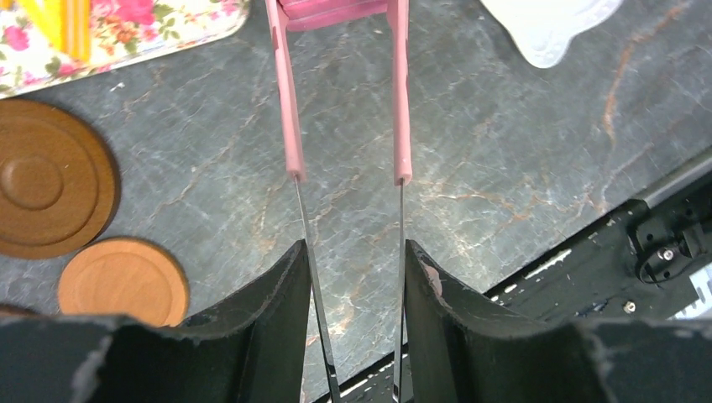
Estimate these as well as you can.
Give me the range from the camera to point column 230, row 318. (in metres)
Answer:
0.074 m
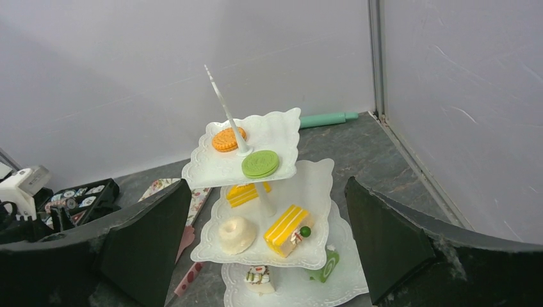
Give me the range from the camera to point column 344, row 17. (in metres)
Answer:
0.695 m
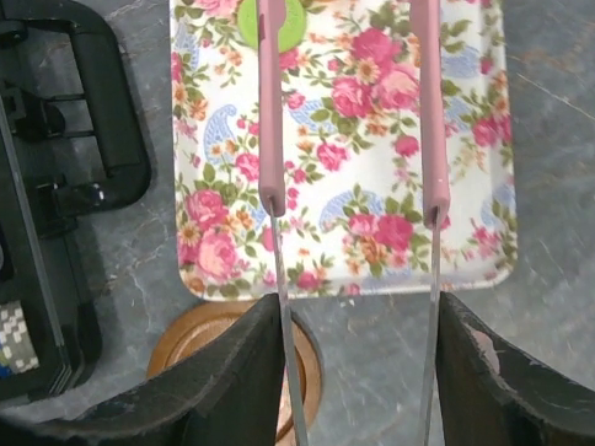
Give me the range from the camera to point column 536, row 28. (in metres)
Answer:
0.344 m
